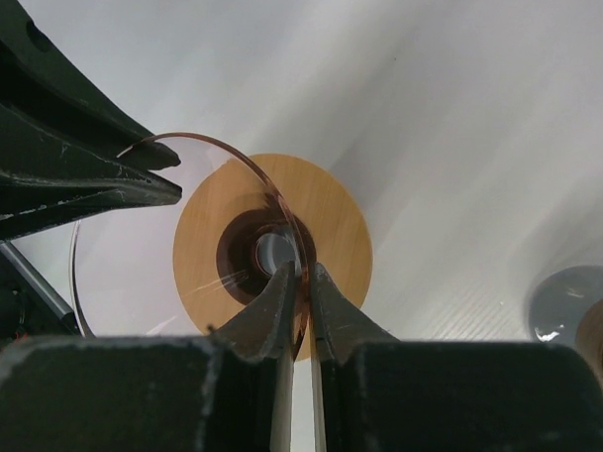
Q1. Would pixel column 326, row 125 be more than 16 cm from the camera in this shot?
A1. Yep

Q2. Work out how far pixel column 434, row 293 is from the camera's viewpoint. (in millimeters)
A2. About 327 mm

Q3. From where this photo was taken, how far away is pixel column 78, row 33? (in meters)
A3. About 0.44 m

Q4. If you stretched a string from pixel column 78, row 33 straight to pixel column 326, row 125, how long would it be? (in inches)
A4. About 13 in

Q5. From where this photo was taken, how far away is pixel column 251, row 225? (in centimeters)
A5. About 22 cm

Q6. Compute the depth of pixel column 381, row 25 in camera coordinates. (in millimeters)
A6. About 343 mm

